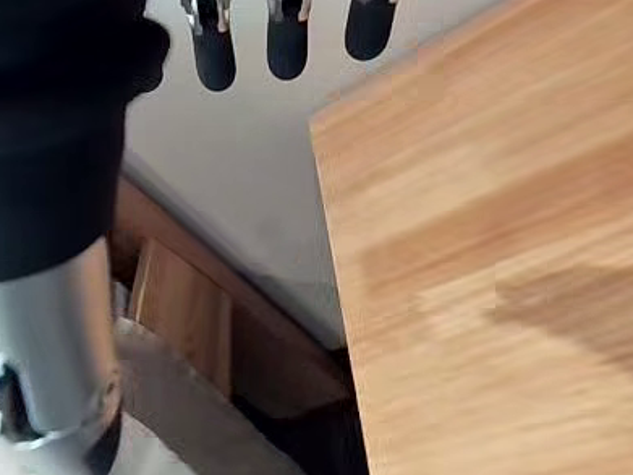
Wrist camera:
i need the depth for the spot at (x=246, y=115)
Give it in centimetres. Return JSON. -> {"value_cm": 58.5}
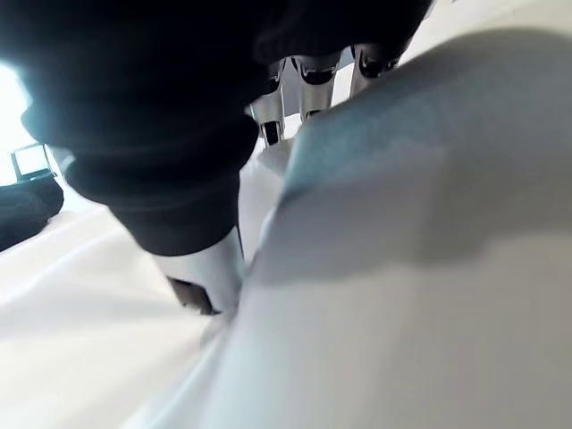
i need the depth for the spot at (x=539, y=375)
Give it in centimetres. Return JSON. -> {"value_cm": 5.8}
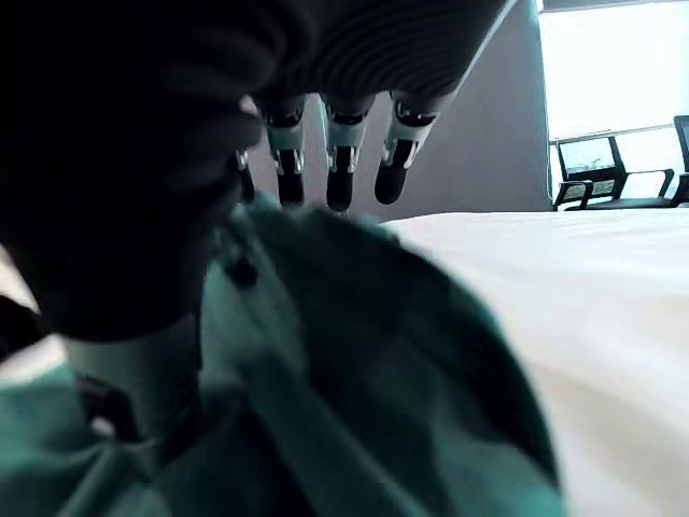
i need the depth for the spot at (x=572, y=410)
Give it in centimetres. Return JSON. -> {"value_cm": 16.6}
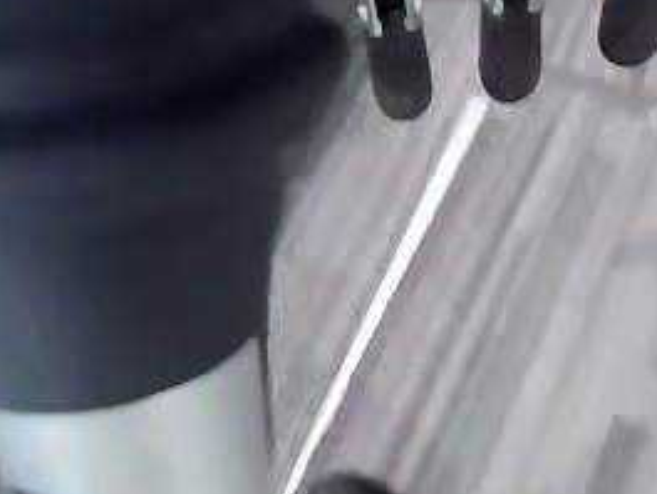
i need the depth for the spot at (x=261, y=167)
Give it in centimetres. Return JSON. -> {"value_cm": 6.2}
